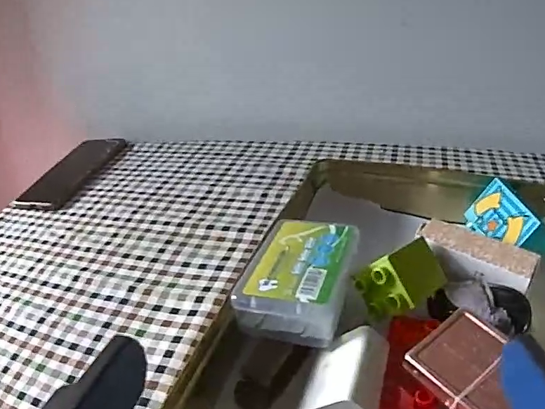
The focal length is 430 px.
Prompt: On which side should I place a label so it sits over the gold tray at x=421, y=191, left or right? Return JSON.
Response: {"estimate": "right"}

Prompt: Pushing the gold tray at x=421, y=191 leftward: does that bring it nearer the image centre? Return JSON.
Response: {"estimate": "yes"}

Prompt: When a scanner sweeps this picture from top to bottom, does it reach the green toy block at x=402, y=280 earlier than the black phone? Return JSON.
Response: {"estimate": "no"}

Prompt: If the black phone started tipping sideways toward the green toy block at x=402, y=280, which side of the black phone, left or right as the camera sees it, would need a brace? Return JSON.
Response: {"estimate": "right"}

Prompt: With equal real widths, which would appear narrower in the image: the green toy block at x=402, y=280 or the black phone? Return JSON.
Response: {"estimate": "the black phone"}

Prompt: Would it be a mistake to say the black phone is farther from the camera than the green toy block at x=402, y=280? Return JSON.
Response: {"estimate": "no"}

